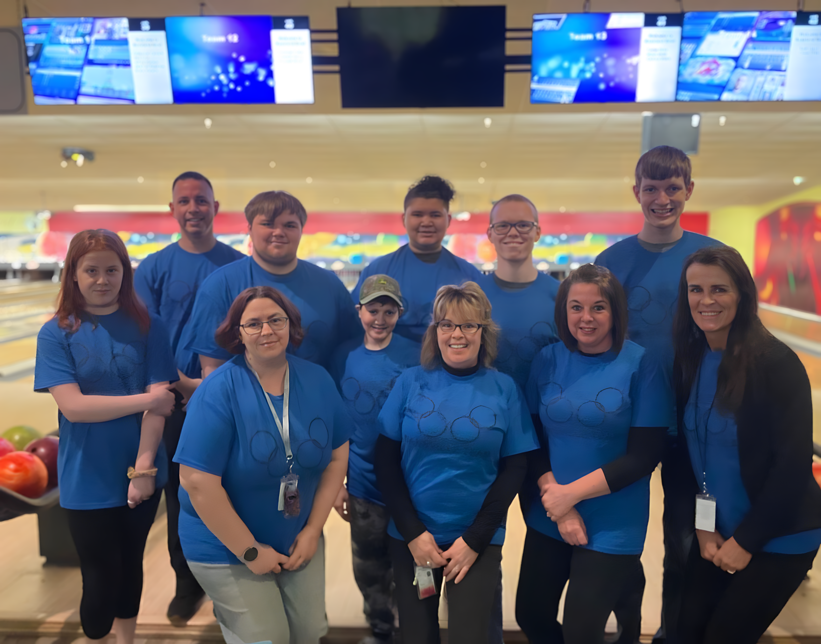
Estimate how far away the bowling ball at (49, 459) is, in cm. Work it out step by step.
Edge pixels: (48, 436), (47, 488)
Real size ≈ 19.2 cm
Size in pixels = √((48 - 47)² + (488 - 436)²) = 52 px
Focal length ≈ 550 px
Distance = focal length · real size / size in pixels = 550 · 19.2 / 52 = 203.1 cm
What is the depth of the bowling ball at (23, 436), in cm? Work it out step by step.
Edge pixels: (1, 434), (40, 436)
Real size ≈ 16.3 cm
Size in pixels = √((40 - 1)² + (436 - 434)²) = 39 px
Distance = focal length · real size / size in pixels = 550 · 16.3 / 39 = 229.9 cm
